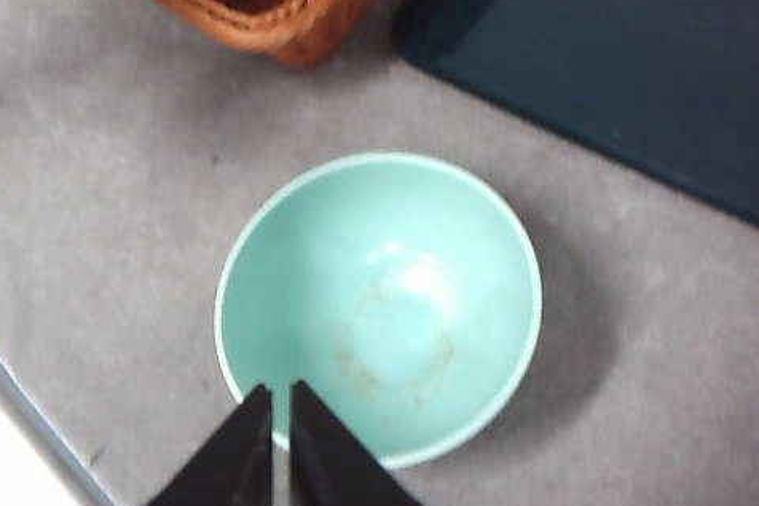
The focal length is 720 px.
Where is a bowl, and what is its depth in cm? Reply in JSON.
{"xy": [380, 283], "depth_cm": 31.3}
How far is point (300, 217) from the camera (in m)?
0.292
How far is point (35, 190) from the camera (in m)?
0.419
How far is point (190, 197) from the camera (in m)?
0.378
